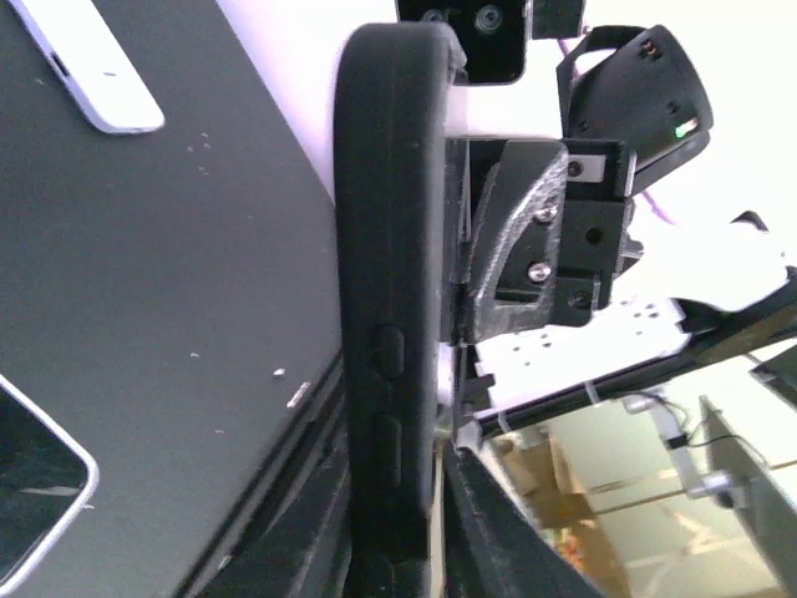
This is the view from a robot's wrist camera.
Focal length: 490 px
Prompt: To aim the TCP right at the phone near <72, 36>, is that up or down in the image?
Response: Up

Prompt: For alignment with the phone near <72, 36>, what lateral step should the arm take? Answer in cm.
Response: Left 25.9cm

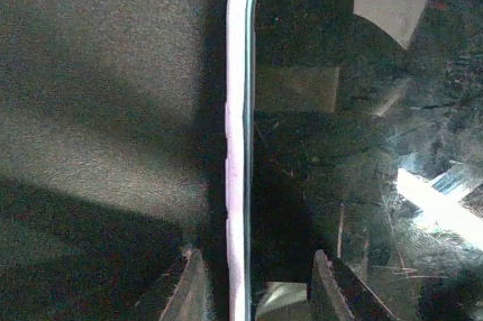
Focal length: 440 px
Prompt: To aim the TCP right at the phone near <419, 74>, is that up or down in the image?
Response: Up

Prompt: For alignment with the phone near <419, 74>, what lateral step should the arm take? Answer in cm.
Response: Right 3.8cm

